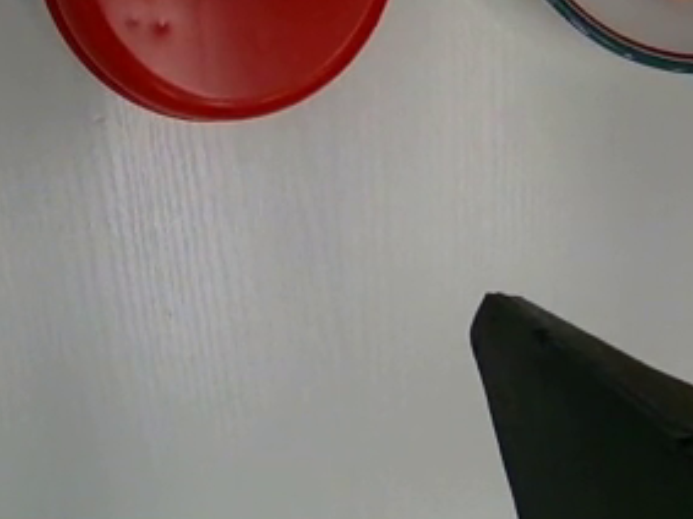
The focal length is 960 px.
Could you figure out which of pixel (35, 8) and pixel (419, 243) is farther away? My answer is pixel (419, 243).
Tell me the distance from the viewpoint to pixel (464, 33). [cm] Somewhere near 32.5 cm.
How far does pixel (344, 40) sit from pixel (655, 321) in cm? They're about 18.6 cm apart.
Can you tell how far pixel (476, 388) is from the camera in cm? Maybe 37.3 cm.
Estimate the real-world distance between pixel (419, 243) and pixel (47, 18). [cm] ~15.0 cm
need distance pixel (464, 33) to pixel (476, 388)
[cm] Approximately 13.3 cm.
What's the depth of pixel (344, 40) in this frame in cm? Roughly 28.7 cm from the viewpoint.
Range to pixel (47, 18) in cm? Approximately 26.9 cm.
